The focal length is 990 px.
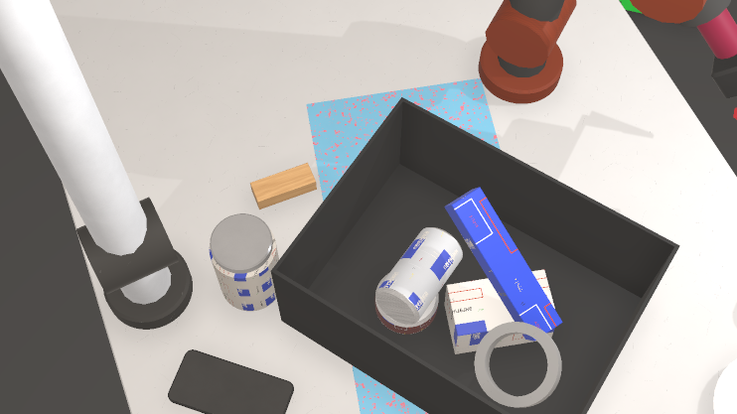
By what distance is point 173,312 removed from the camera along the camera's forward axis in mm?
1332

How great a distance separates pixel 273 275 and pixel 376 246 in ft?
0.76

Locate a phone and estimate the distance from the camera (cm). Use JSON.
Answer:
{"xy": [231, 392], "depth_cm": 130.2}

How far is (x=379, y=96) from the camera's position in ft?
4.99

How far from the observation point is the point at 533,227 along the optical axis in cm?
138.5

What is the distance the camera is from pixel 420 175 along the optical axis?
1455 millimetres

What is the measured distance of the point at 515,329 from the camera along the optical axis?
1.20 meters

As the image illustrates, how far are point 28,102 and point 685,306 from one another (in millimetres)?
897

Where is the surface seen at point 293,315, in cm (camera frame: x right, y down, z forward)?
(-9.8, 14.2, 129.9)

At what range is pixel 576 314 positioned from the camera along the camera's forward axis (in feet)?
4.45

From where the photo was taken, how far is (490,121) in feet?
4.93

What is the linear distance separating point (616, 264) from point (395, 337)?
310 mm

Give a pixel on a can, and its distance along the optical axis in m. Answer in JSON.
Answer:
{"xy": [419, 275], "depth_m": 1.268}

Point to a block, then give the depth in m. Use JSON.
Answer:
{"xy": [283, 186], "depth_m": 1.423}

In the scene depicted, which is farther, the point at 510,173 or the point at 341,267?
the point at 341,267

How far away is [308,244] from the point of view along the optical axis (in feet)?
4.16

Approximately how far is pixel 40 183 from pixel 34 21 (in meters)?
1.43

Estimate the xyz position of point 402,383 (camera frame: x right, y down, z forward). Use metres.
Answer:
(0.043, 0.223, 1.258)
